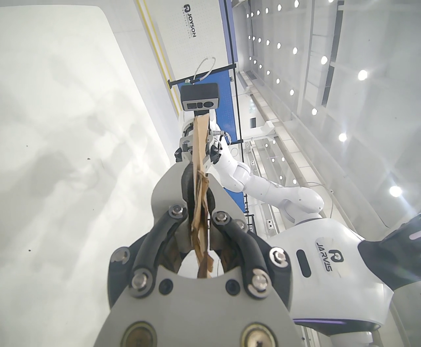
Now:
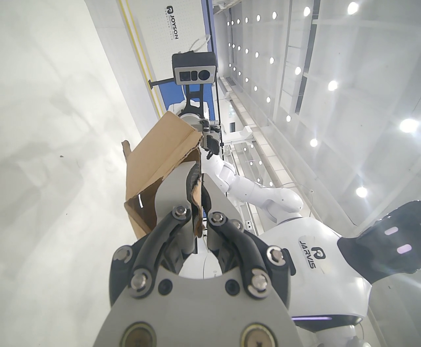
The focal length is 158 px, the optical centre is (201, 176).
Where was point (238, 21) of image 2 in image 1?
[258, 12]
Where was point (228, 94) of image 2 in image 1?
[248, 88]
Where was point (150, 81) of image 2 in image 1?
[169, 81]
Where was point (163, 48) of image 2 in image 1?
[181, 47]
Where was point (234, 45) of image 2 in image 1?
[254, 37]
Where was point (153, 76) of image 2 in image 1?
[172, 75]
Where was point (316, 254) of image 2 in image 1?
[333, 257]
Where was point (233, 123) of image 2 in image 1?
[254, 119]
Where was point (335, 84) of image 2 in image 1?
[365, 74]
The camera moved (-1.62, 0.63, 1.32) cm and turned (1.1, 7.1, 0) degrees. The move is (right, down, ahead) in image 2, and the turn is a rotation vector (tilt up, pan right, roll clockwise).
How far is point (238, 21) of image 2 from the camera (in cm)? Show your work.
Match in image 1: (258, 12)
Lens distortion: too large to triangulate
Depth by eye ~ 592.2 cm
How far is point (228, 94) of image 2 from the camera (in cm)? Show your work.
Match in image 1: (248, 88)
Lens distortion: small
Corrected for the turn = (248, 88) rotated by (-1.1, -7.1, 0) degrees = (227, 94)
Parallax in x = 227 - 228 = -1 px, too small to triangulate
Depth by eye ~ 708.0 cm
